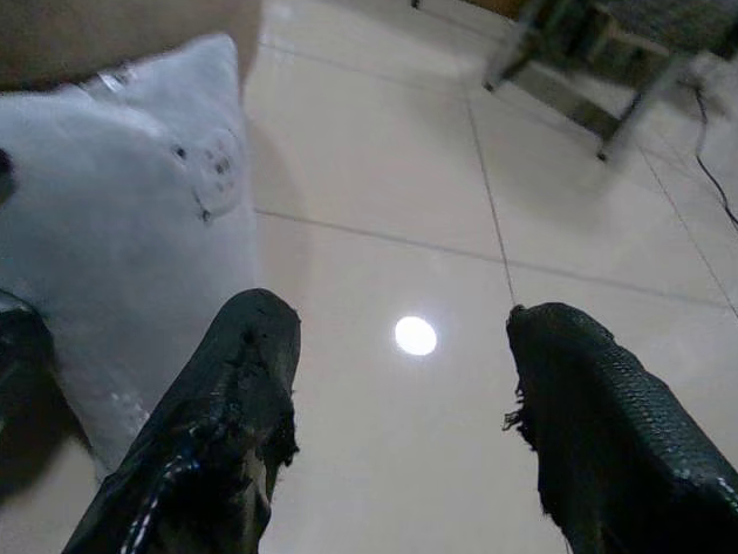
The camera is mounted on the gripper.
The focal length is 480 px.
What's the camera depth reading for the surface at x=684, y=35?

38.9 inches

I need to know if the surface at x=125, y=189 is closer than 8 inches to the camera. (Y/N)

N

Find the depth of the surface at x=422, y=259.

32.7 inches

Which has the lower depth value, the surface at x=182, y=154 or the surface at x=479, y=296?

The surface at x=182, y=154

What's the distance between the surface at x=684, y=35 and the surface at x=125, y=189?

45.0 inches

Of the surface at x=438, y=268 and the surface at x=107, y=105, which sits deeper in the scene?

The surface at x=438, y=268

Straight-line distance, the surface at x=422, y=259 to the surface at x=182, y=154?

20.9 inches

